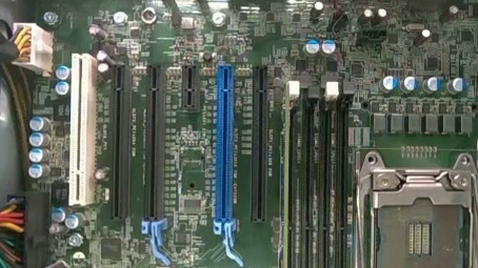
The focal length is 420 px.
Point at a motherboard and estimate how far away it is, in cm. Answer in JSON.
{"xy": [298, 142], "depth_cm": 24.9}
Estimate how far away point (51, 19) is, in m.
0.247
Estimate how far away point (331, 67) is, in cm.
25.1
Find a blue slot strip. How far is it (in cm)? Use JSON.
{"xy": [223, 223], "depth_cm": 24.0}
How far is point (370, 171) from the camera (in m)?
0.248
